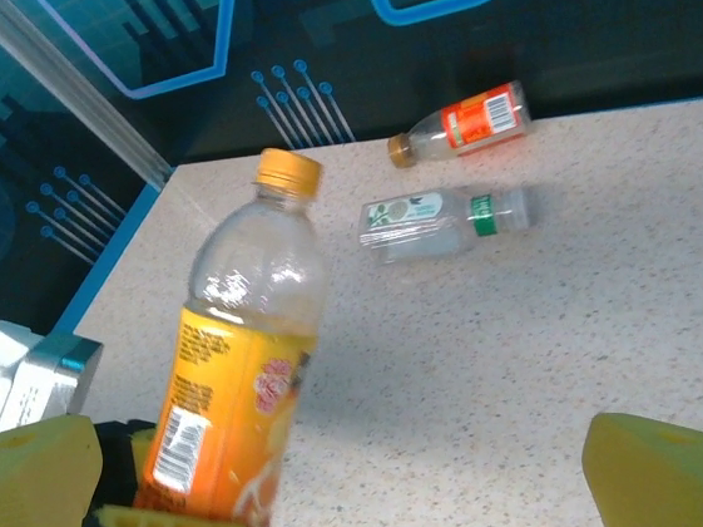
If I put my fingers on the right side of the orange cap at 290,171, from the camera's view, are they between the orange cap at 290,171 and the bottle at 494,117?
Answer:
Yes.
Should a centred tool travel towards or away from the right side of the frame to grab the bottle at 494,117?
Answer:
Towards.
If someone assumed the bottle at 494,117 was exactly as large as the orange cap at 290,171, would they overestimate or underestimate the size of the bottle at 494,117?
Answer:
Underestimate.
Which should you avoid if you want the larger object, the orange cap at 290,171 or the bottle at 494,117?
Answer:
The orange cap.
